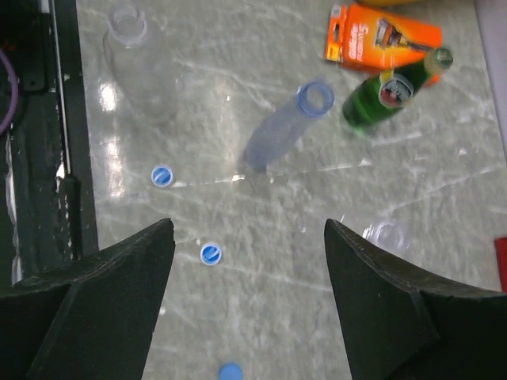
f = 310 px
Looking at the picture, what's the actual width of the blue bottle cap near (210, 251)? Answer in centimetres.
3
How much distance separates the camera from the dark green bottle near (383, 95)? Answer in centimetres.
41
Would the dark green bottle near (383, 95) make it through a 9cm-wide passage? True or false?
true
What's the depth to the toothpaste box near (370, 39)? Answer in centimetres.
52
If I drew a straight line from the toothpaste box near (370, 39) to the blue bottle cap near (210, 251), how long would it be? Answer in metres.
0.43
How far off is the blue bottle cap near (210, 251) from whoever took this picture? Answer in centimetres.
45
